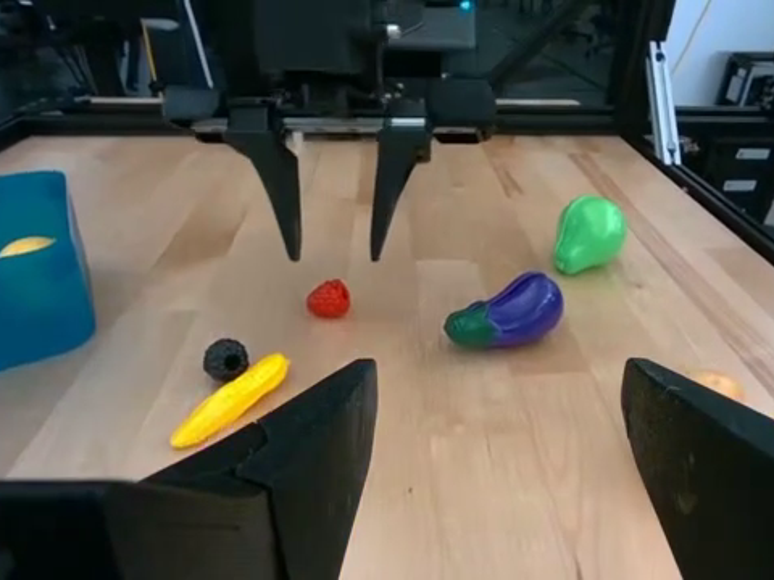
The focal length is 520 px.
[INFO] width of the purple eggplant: 30 millimetres
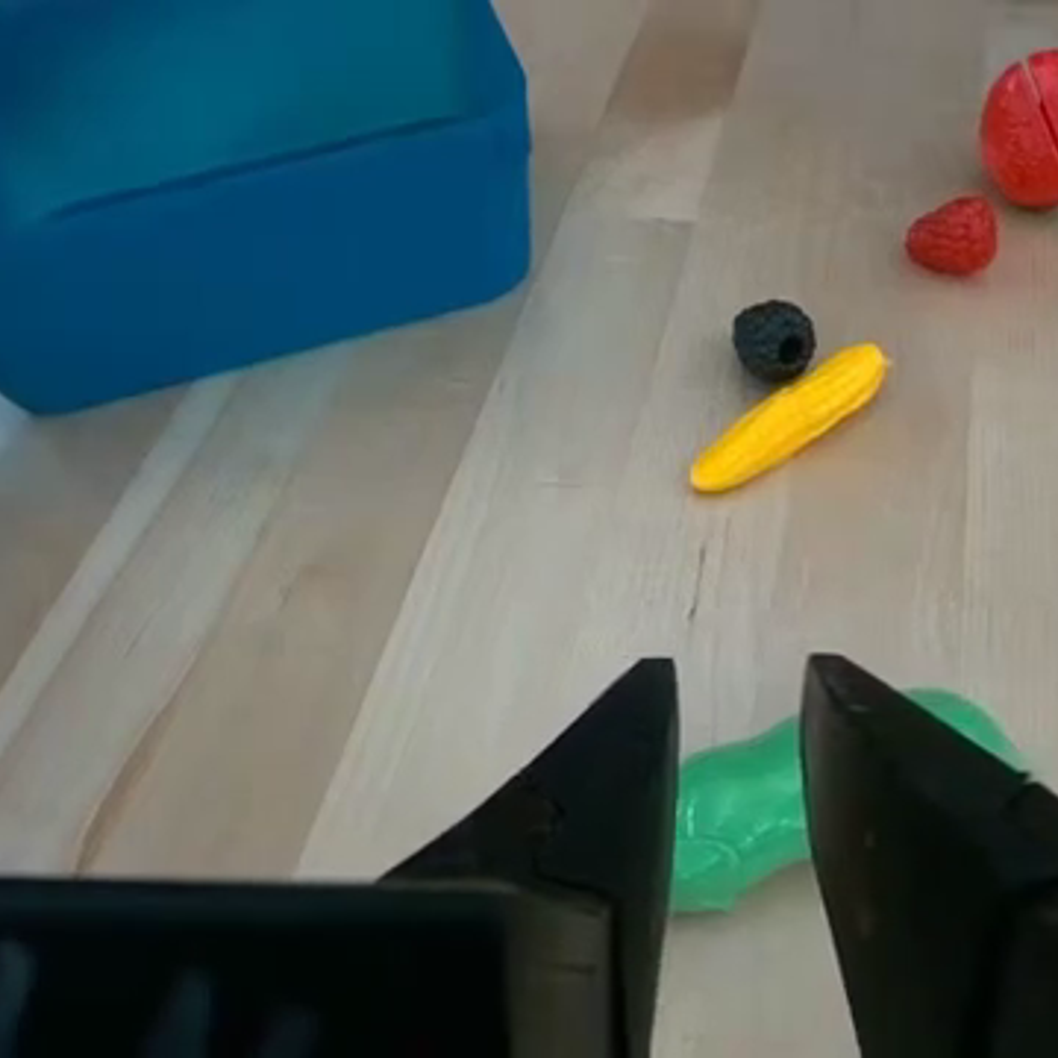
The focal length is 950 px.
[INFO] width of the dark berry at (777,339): 22 millimetres
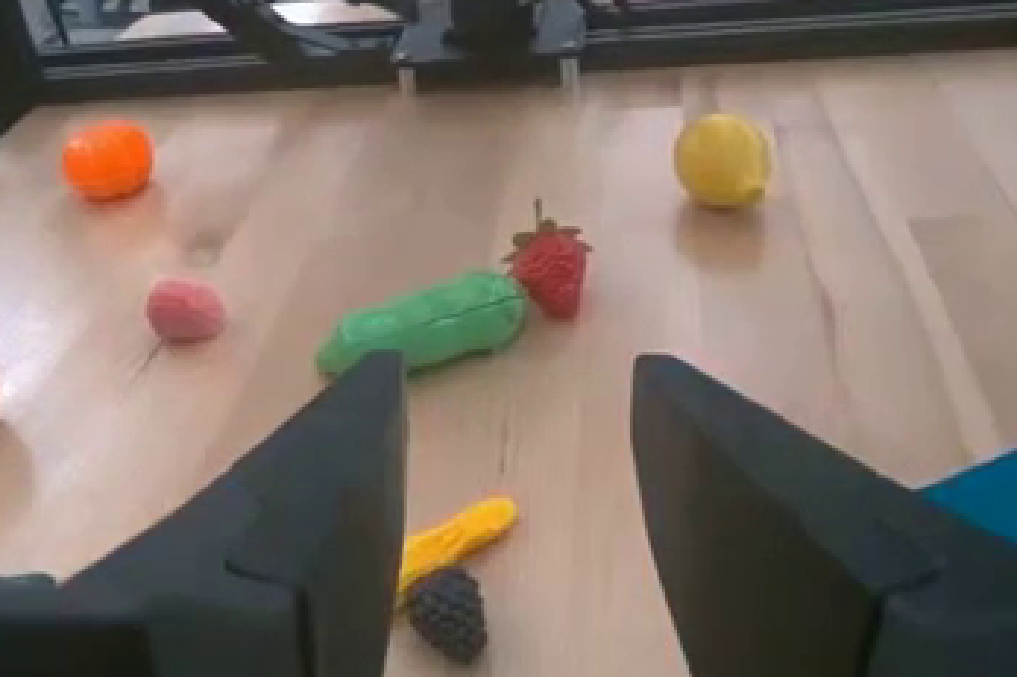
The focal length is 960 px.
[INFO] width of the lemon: 43 millimetres
